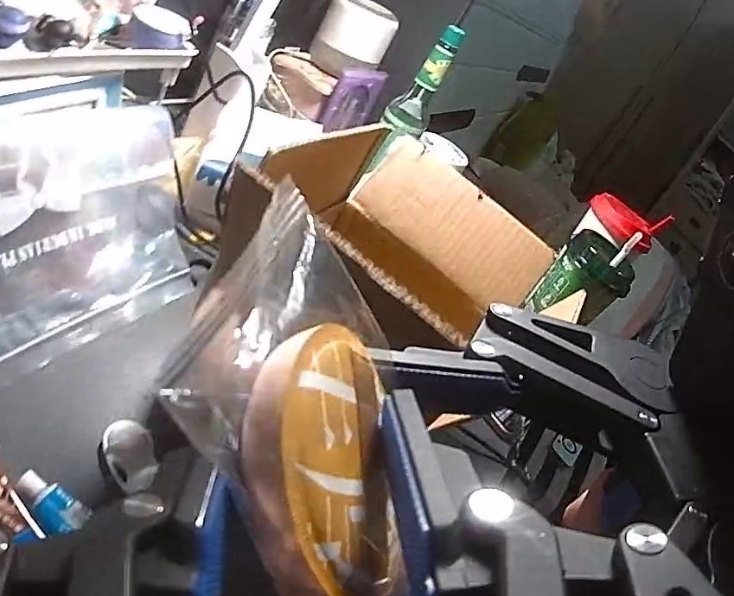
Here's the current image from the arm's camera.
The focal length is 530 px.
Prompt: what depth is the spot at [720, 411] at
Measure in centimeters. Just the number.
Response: 13.7

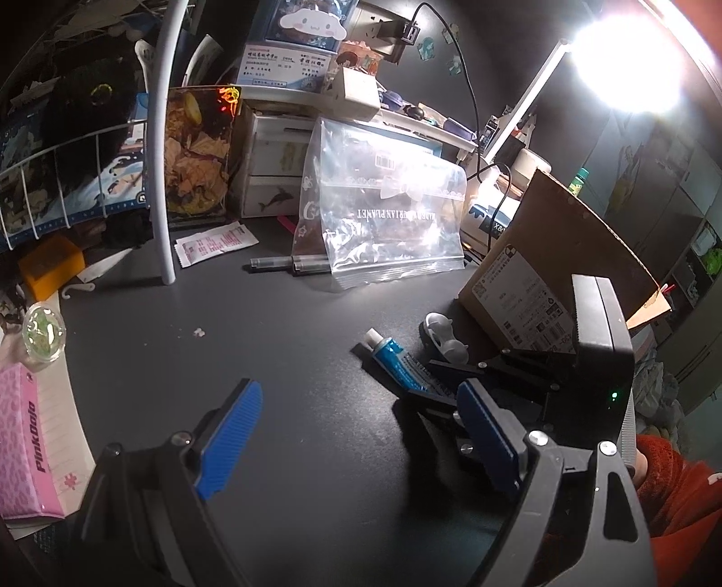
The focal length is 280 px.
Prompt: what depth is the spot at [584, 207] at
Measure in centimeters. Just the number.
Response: 16.2

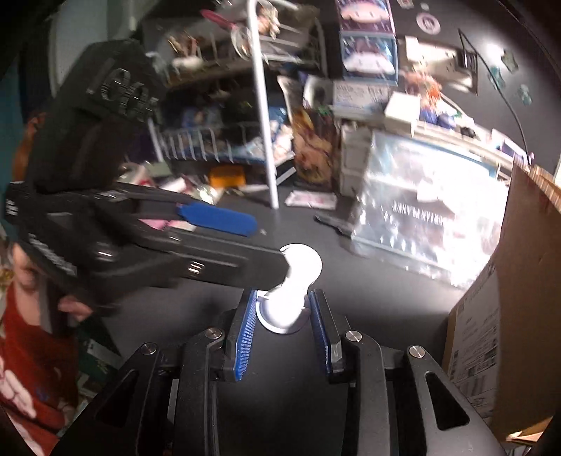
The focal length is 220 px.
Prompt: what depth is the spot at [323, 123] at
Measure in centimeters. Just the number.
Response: 32.1

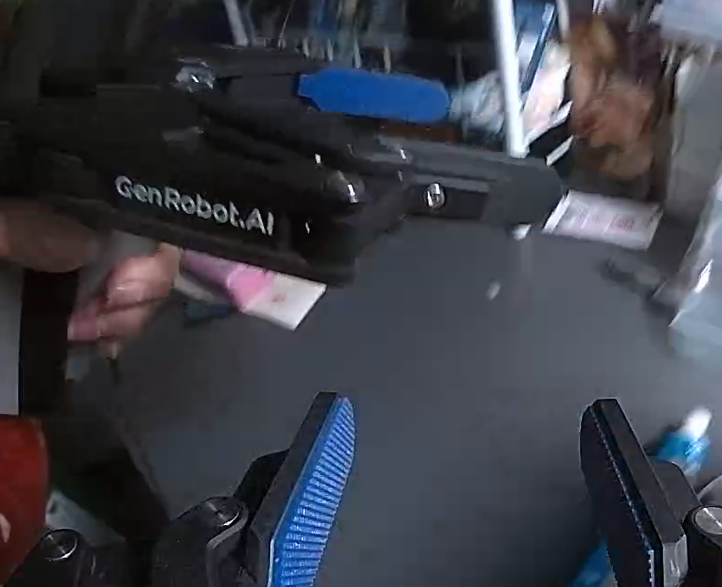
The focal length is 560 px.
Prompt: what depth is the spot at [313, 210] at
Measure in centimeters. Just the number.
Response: 10.7

